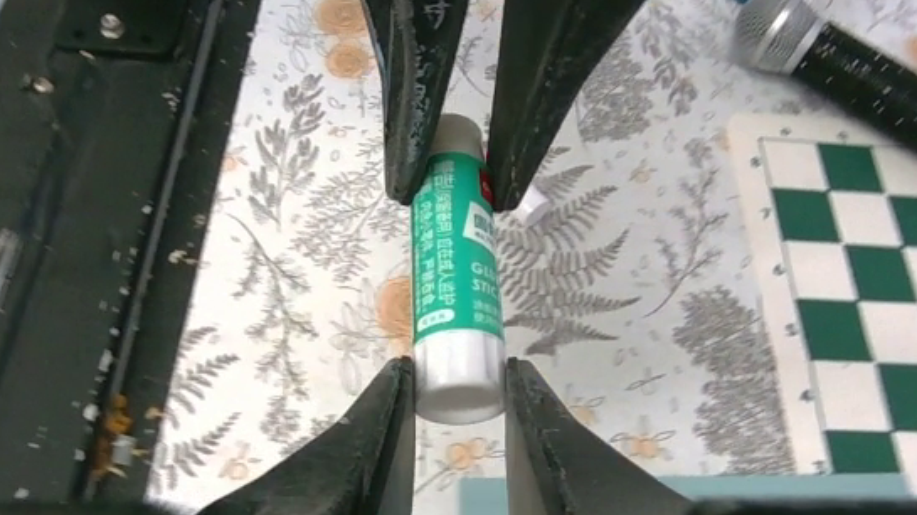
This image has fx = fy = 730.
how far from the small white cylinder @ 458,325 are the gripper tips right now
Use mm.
My estimate: 13 mm.
